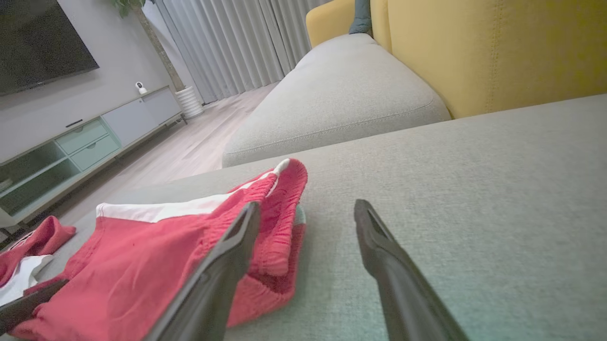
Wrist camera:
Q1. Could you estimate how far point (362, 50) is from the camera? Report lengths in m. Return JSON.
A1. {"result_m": 1.080}

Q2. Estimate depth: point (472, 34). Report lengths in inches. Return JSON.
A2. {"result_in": 14.7}

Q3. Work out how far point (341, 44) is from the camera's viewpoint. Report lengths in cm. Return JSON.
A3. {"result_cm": 154.8}

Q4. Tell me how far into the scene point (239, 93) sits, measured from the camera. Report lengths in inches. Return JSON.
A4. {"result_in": 145.3}

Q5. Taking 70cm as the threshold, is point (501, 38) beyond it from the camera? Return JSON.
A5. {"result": false}

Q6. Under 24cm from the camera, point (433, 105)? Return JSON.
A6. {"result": false}

